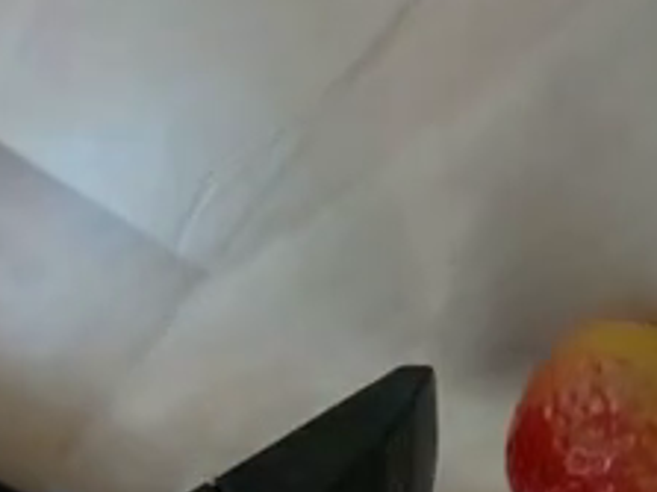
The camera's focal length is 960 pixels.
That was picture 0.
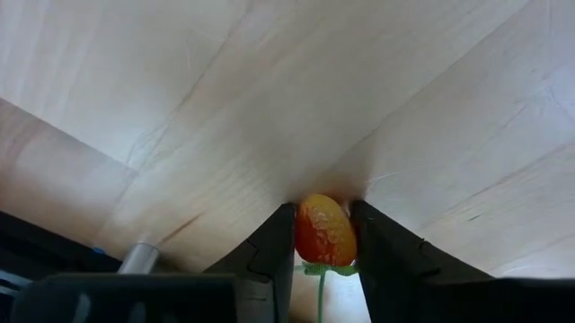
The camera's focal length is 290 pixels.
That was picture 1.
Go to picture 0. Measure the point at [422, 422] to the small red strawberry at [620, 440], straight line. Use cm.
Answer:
2.0 cm or so.
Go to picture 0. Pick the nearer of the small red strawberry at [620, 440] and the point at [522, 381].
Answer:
It looks like the small red strawberry at [620, 440] is nearer.
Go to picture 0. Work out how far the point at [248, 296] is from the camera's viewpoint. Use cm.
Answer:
Roughly 11.3 cm.
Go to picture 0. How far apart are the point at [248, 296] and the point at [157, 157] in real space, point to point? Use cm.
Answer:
My estimate is 1.9 cm.
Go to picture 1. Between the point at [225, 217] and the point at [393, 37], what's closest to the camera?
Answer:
The point at [393, 37] sits closer.
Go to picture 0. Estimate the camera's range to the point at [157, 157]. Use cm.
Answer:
I'd say 10.4 cm.
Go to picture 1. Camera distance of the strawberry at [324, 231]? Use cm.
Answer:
That's 8.8 cm.
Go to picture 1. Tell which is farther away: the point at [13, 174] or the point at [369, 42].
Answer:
The point at [13, 174], by depth.
